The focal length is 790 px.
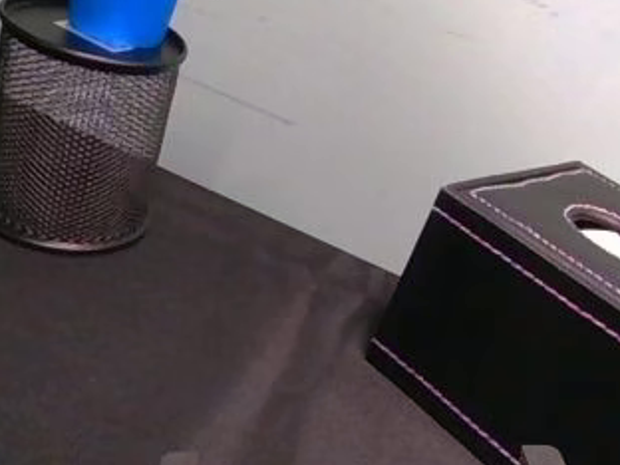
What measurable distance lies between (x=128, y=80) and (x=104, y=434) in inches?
5.68

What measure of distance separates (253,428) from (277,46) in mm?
448

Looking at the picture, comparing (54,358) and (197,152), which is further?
(197,152)

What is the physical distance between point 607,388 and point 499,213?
0.259ft

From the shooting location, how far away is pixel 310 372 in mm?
349

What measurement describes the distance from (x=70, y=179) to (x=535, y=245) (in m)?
0.199

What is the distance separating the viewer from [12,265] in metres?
0.346

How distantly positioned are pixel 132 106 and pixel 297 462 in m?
0.164

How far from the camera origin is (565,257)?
304 mm

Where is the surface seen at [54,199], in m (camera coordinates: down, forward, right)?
(-0.015, 0.349, -0.114)

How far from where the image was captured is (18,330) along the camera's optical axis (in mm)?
311

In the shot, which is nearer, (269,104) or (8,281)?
(8,281)

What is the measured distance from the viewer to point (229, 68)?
2.326 feet

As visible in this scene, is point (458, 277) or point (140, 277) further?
point (140, 277)

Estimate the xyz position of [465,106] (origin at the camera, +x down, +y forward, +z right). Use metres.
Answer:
(-0.105, 0.648, 0.129)

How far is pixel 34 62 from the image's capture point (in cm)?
32.3

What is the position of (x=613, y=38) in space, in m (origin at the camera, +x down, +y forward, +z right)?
(-0.147, 0.591, 0.229)

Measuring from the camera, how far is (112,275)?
361 mm

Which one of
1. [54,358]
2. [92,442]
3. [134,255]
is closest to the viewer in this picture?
[92,442]

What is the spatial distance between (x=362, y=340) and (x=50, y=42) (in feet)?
0.644

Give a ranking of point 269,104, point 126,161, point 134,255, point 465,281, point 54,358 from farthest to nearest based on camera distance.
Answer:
point 269,104, point 134,255, point 126,161, point 465,281, point 54,358

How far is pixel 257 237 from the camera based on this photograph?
432mm

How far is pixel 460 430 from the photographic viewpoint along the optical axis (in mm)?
340
